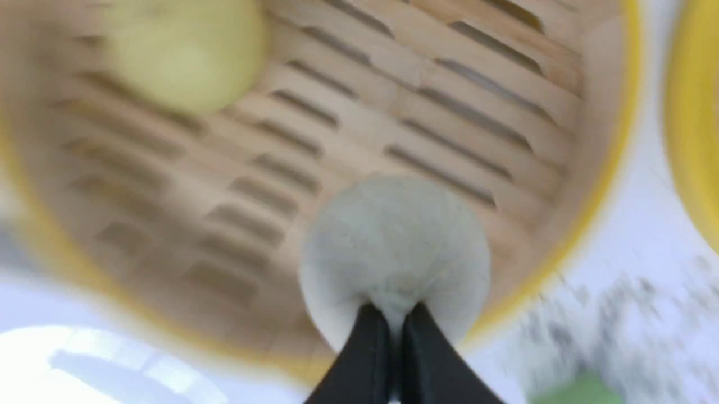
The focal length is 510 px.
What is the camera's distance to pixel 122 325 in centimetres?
24.0

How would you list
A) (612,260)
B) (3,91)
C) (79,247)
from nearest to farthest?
(3,91)
(79,247)
(612,260)

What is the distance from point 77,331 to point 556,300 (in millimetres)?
236

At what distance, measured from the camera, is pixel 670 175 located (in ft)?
0.780

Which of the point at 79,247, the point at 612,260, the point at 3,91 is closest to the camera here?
the point at 3,91

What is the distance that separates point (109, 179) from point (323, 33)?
110 millimetres

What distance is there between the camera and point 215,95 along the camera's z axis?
214mm

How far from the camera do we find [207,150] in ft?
0.710

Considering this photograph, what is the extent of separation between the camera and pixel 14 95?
195mm

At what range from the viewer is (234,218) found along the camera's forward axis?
221mm

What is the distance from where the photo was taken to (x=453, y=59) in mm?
213

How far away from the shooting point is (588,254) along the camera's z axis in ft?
0.820

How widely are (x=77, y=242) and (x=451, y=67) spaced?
0.172m

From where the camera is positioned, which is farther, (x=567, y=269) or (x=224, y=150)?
(x=567, y=269)

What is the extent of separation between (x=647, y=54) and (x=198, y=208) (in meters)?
0.206

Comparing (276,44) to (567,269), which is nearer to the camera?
(276,44)

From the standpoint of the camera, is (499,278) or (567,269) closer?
(499,278)

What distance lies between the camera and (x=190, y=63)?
8.36 inches

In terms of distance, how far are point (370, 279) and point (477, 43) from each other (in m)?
0.138

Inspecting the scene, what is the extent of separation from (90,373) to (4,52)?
154mm

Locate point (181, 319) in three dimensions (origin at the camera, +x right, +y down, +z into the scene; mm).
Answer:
(-82, 47, 223)

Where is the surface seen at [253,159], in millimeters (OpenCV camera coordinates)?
(-50, -22, 217)

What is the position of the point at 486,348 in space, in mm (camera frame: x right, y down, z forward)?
(58, 69, 256)
